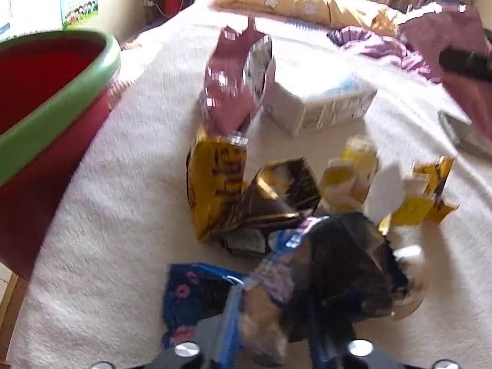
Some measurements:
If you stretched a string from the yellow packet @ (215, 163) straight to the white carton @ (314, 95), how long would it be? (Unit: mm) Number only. 120
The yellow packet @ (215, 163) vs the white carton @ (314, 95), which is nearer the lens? yellow packet
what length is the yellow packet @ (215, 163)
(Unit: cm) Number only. 5.4
